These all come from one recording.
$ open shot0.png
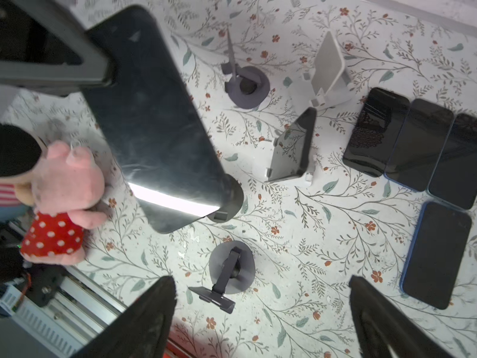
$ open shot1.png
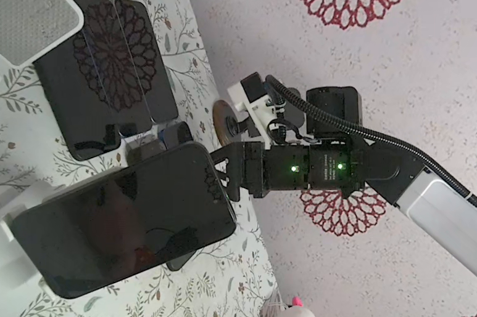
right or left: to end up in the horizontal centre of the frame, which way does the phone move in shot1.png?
right
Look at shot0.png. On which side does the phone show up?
right
